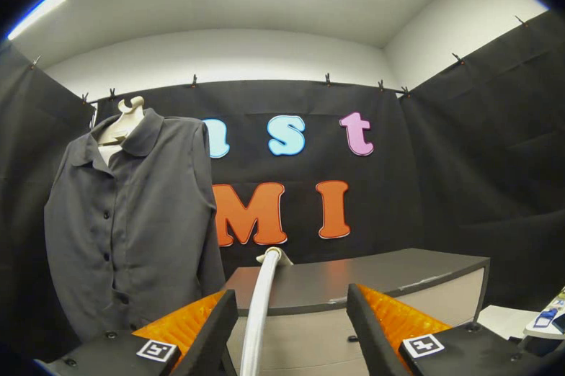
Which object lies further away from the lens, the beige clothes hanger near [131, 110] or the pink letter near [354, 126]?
the pink letter
